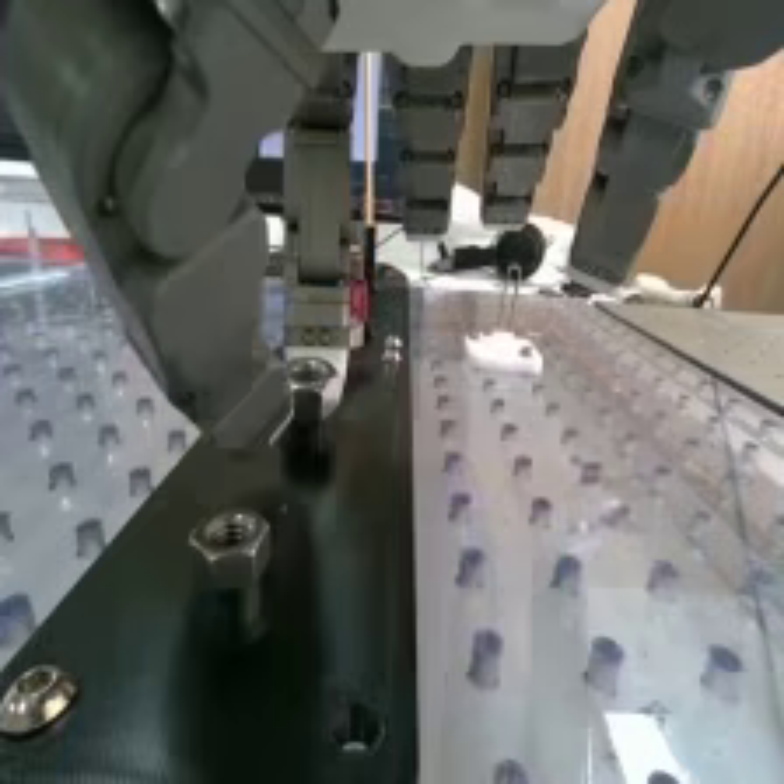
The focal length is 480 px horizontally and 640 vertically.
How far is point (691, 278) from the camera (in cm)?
263.1
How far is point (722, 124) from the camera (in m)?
2.479
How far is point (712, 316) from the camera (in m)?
0.447
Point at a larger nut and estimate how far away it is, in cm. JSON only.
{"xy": [236, 544], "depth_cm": 8.5}
